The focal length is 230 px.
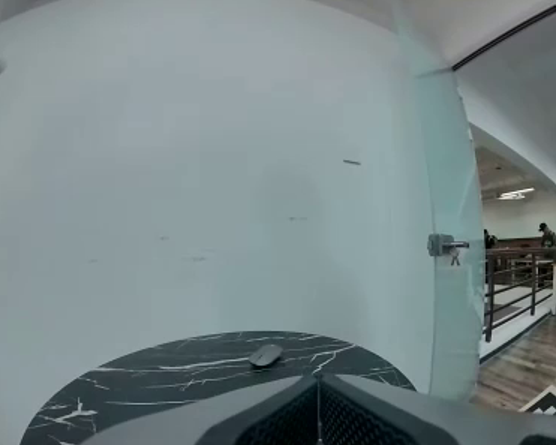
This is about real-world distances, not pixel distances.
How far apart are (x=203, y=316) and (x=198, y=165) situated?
56.1 centimetres

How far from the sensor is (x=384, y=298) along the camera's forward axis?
0.946m

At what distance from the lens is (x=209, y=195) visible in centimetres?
85.8

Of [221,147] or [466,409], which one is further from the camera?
[221,147]

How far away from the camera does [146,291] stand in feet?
2.466

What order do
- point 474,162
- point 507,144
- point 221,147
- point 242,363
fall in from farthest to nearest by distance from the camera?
1. point 507,144
2. point 474,162
3. point 221,147
4. point 242,363

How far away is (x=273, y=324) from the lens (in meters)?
0.822

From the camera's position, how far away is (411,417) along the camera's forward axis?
49mm

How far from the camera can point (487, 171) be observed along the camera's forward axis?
4.364 m

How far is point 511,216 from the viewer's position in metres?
4.343

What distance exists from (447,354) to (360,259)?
0.544m

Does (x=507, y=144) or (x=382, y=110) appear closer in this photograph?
(x=382, y=110)

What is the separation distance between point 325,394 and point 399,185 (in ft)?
3.898

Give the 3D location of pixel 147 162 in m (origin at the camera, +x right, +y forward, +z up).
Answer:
(-0.490, 0.830, 0.236)

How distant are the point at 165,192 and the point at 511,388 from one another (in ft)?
7.622

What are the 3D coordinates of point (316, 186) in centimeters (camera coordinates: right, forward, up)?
(16.1, 95.8, 15.5)

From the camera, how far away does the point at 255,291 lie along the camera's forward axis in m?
0.833

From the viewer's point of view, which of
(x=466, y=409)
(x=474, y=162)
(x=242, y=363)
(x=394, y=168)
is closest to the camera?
(x=466, y=409)

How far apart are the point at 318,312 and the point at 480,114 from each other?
93.41 inches

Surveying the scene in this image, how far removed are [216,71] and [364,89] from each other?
74.4 centimetres

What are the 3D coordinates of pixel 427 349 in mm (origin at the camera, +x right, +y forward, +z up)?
(836, 961, -701)

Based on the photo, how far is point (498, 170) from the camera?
13.493ft

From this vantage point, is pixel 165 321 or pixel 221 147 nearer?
pixel 165 321
